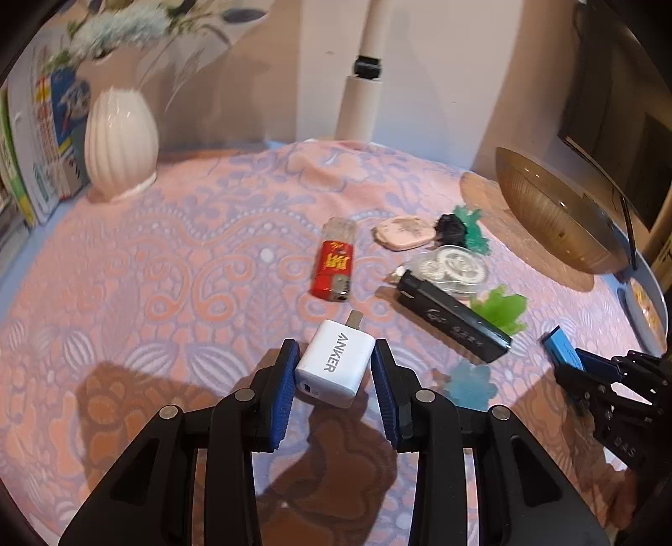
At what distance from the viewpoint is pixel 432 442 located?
54mm

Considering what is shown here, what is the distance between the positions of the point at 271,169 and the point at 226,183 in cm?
5.3

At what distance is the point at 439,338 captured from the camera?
0.146m

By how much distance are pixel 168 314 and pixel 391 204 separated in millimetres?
207

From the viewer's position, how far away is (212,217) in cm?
19.2

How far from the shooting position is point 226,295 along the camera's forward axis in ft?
0.478

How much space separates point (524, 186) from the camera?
21.2 cm

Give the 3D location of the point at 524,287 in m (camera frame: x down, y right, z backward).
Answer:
(0.006, 0.180, -0.194)

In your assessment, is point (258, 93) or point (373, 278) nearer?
point (373, 278)

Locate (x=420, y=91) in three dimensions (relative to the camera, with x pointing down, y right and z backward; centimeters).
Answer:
(-29.3, 13.6, -30.5)

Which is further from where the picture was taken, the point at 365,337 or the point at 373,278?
the point at 373,278

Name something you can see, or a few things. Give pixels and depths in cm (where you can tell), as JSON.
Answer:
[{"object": "pink oval case", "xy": [404, 232], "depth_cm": 19.9}, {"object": "red lighter", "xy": [332, 266], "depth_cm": 16.2}, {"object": "white vase", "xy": [119, 142]}, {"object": "dark monitor", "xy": [621, 125]}, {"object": "clear round box", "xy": [455, 262]}, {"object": "white lamp post", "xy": [360, 84], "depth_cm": 23.7}]

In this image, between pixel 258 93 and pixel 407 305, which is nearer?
pixel 407 305

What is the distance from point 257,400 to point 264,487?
51 mm

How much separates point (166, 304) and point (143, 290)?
24 millimetres

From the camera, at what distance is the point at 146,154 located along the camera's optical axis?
19.1 centimetres

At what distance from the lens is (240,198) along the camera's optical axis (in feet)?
0.707

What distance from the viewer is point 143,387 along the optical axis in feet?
0.320
